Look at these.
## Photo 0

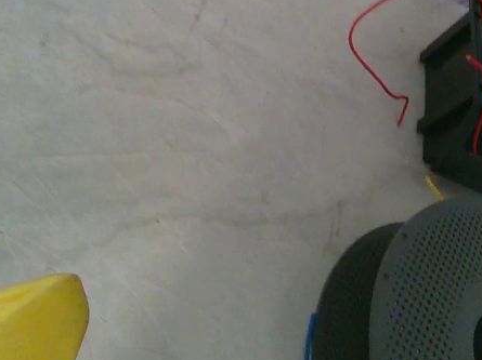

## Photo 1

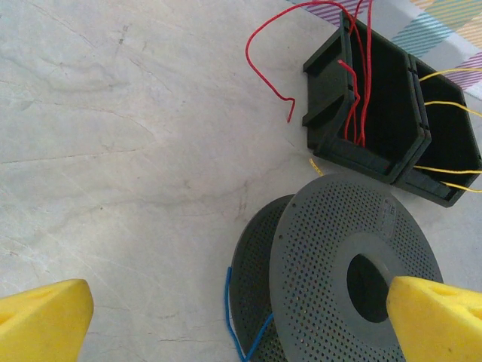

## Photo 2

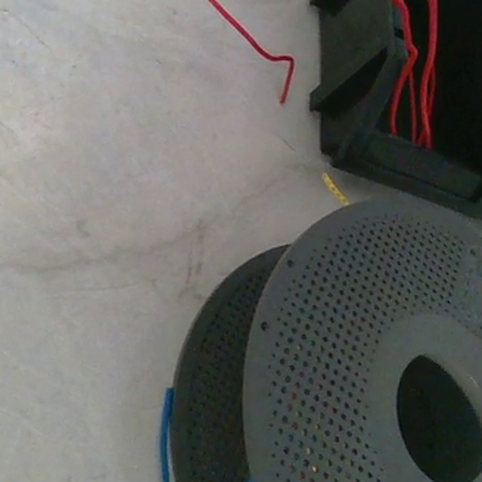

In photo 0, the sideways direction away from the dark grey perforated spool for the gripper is left.
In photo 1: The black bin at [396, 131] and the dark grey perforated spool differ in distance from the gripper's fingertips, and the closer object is the dark grey perforated spool.
